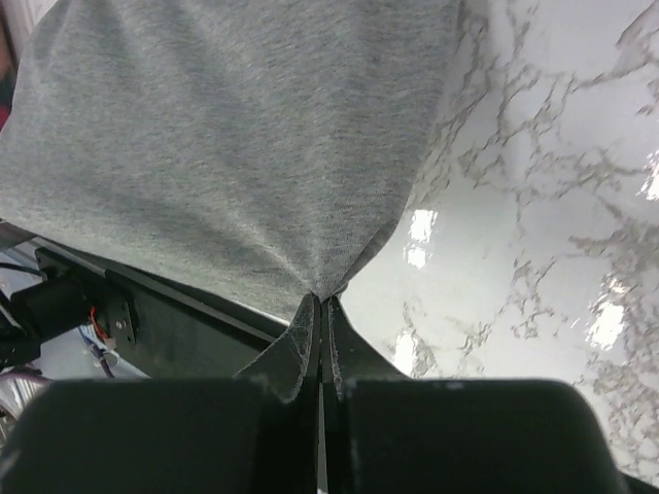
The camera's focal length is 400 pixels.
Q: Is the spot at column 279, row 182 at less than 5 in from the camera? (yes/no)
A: No.
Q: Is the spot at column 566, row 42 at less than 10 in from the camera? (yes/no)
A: Yes.
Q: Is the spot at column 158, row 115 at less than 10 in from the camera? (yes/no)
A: Yes.
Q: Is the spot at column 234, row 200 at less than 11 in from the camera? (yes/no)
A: Yes.
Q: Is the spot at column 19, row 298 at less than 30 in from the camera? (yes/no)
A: Yes.
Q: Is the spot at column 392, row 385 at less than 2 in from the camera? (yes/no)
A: Yes.
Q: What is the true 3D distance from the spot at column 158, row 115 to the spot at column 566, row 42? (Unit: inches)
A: 7.3 in.
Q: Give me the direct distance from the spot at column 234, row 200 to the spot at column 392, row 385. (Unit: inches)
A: 6.2 in.
